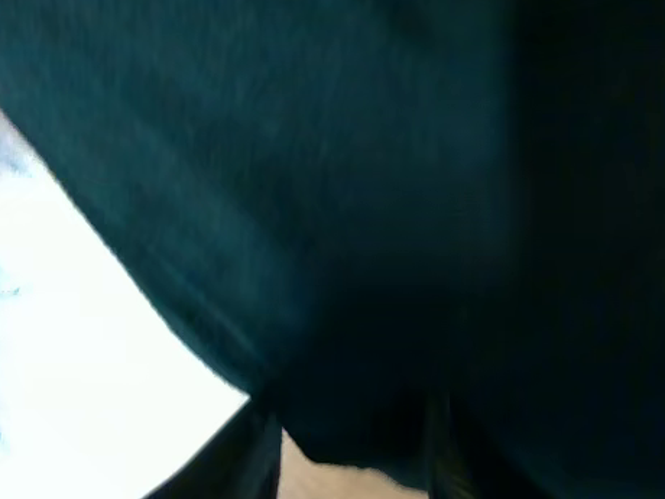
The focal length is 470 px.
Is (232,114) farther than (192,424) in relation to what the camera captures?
No

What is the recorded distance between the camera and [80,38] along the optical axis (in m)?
0.091

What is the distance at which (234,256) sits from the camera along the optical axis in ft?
0.332

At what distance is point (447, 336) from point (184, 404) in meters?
0.066

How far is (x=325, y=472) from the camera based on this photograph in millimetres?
119

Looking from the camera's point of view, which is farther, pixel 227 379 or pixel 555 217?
pixel 227 379

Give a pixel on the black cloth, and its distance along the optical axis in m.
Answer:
(401,181), 0.092 m

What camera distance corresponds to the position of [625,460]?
0.107 meters

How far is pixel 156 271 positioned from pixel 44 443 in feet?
0.193

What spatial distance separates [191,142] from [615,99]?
0.081 metres

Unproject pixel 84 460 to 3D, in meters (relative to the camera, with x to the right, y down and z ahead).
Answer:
(-0.064, 0.054, 0.123)

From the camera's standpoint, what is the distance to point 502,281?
9.6 cm

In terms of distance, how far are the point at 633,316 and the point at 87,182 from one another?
0.395 ft

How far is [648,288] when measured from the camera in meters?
0.095

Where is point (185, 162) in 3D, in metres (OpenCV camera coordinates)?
(-0.030, -0.018, 0.097)

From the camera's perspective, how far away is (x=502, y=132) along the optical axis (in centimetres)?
8.7

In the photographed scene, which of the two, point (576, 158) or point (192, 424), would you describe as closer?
point (576, 158)

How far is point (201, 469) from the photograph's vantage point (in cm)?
6.3
